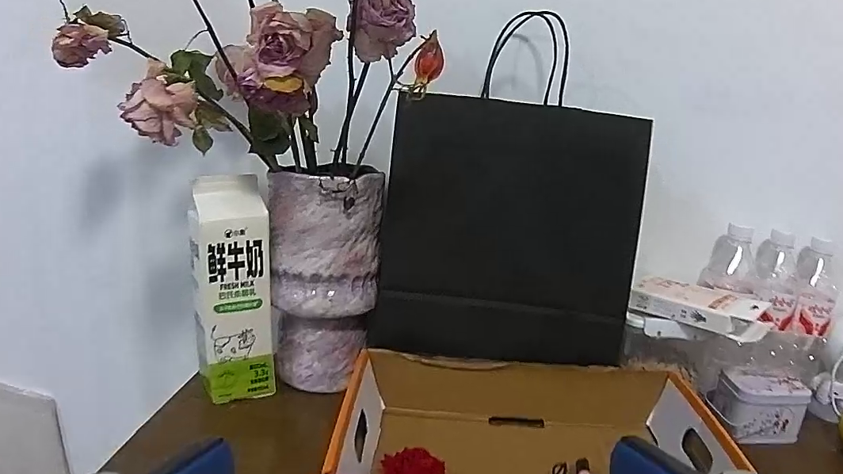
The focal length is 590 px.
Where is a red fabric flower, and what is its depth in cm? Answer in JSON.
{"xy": [415, 463], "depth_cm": 47.1}
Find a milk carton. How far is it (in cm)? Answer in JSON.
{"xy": [230, 216], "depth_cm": 55.6}
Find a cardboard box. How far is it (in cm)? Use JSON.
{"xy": [498, 424], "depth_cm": 60.4}
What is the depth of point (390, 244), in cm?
59.0
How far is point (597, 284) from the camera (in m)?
0.57
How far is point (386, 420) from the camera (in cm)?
59.5
